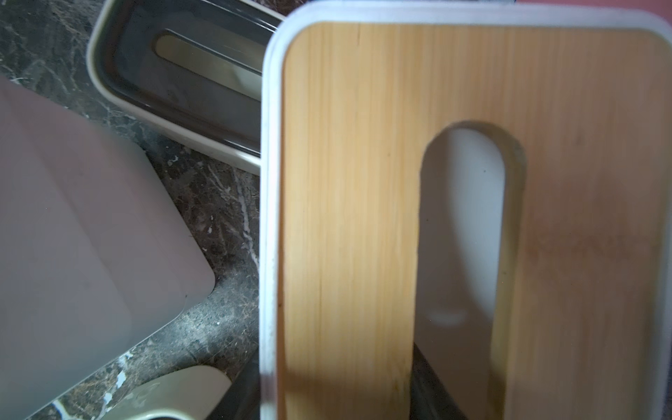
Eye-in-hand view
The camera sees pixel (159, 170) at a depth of 25.3 cm.
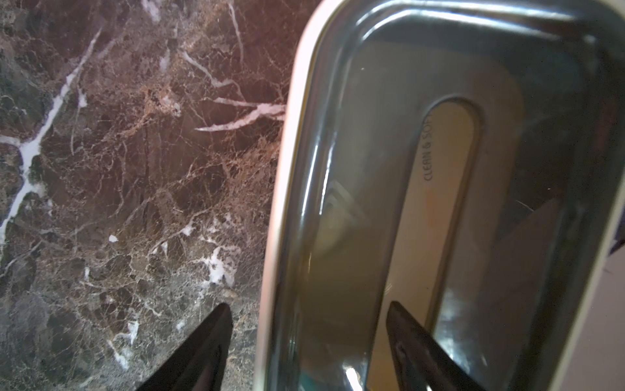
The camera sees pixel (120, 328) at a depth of 17.3 cm.
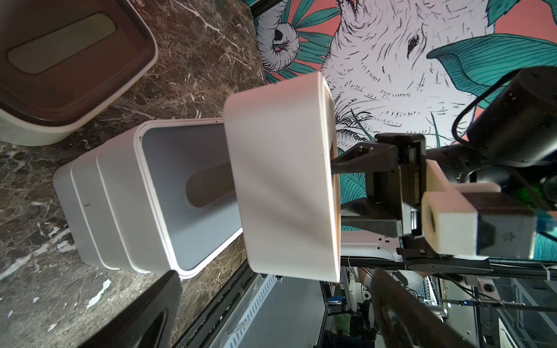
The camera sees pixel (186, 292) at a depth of 34.2 cm.
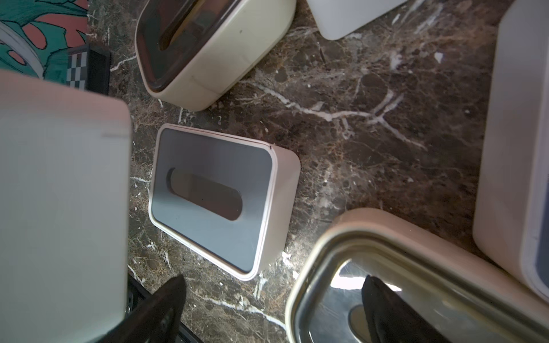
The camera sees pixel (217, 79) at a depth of 23.0 cm.
